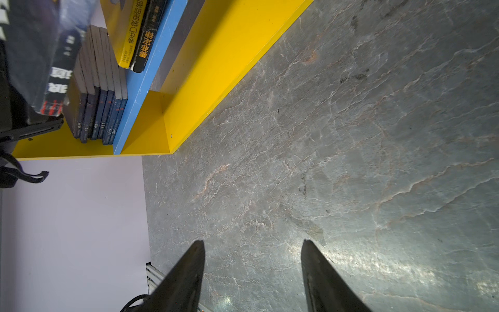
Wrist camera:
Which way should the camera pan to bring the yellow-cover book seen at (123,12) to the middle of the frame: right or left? left
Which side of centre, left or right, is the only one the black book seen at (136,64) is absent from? right
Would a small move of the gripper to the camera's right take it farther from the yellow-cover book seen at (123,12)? yes
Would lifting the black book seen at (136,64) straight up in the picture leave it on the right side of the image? no
